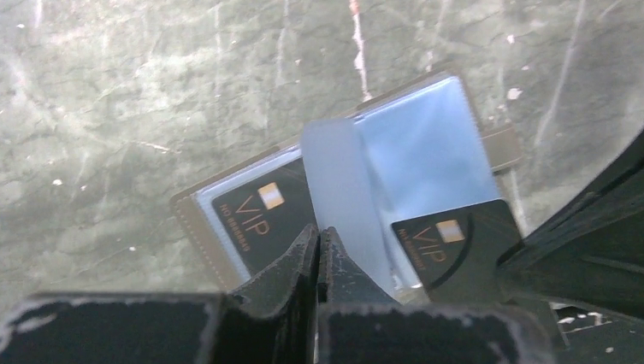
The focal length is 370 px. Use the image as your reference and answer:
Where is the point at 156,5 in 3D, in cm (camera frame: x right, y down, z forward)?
(-7.5, -8.0, 17.0)

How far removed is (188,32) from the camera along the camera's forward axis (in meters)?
0.174

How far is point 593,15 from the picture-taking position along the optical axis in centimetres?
20.0

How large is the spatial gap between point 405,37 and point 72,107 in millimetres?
162

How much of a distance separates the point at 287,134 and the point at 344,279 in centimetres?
10.9

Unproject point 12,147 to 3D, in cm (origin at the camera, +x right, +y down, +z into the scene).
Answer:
(-13.9, -1.5, 17.0)

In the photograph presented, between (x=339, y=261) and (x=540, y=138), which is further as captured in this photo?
(x=540, y=138)

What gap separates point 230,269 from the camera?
0.188 m

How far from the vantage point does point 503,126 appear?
0.658 feet

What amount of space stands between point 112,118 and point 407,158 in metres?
0.140

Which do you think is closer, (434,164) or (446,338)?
(446,338)

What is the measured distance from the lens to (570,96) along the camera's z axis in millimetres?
204

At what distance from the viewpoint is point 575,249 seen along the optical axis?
0.128 m

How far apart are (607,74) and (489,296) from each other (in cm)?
15.1

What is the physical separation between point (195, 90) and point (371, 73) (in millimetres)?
86

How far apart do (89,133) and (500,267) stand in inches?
7.59

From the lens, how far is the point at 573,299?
0.450ft

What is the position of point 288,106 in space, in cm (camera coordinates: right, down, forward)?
(-1.6, -3.7, 18.4)

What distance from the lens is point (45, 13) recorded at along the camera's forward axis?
0.542 feet

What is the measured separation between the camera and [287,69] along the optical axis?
0.182 m

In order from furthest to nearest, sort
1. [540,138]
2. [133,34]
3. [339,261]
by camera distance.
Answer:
[540,138]
[133,34]
[339,261]

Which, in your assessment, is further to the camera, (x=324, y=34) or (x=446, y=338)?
(x=324, y=34)

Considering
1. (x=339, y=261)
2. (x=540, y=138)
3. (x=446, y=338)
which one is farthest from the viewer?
(x=540, y=138)
